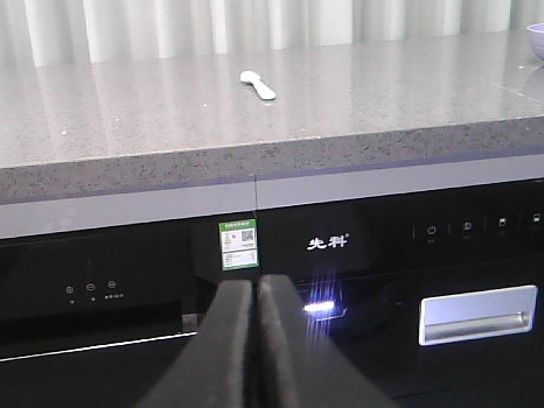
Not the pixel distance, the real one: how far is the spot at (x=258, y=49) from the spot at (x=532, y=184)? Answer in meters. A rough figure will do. 0.70
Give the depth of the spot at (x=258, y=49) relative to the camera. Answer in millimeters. 1263
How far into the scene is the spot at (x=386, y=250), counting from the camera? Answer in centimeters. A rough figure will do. 75
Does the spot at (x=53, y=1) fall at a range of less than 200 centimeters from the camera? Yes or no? Yes.
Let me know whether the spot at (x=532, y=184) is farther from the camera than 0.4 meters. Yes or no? Yes.
